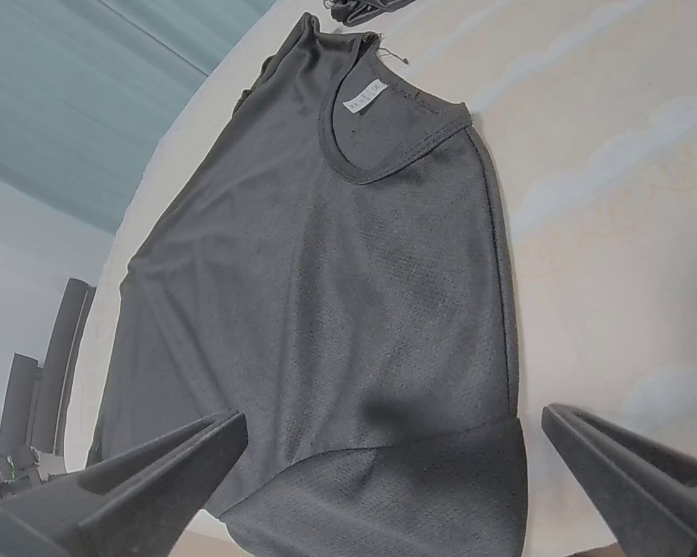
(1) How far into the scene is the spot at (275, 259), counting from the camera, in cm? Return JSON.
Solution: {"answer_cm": 21.6}
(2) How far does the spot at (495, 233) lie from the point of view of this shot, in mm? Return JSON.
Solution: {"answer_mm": 114}
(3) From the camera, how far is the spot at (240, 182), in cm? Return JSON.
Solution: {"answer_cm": 31.5}
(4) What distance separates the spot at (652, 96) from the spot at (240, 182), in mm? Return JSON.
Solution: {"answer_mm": 327}
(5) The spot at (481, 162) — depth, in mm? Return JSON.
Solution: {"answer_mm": 129}
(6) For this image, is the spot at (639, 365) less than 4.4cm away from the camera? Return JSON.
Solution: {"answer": false}
